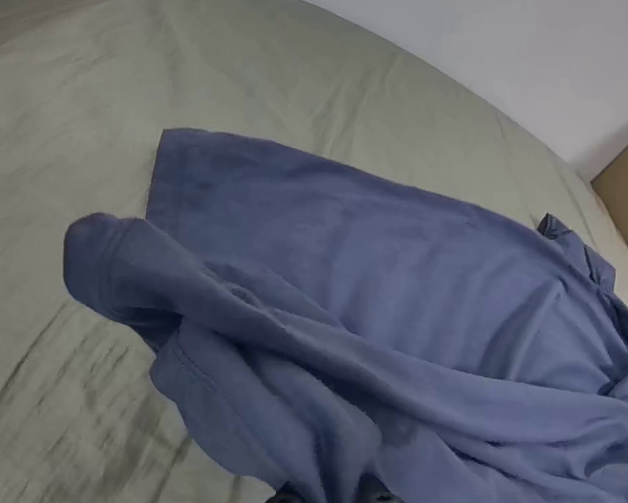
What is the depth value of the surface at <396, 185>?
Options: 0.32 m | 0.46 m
0.32 m
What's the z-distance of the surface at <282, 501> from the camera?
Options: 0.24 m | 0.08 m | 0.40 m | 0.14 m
0.08 m
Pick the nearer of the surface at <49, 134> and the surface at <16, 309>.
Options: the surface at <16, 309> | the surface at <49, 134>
the surface at <16, 309>
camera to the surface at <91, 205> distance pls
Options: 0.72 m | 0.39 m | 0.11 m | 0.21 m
0.21 m
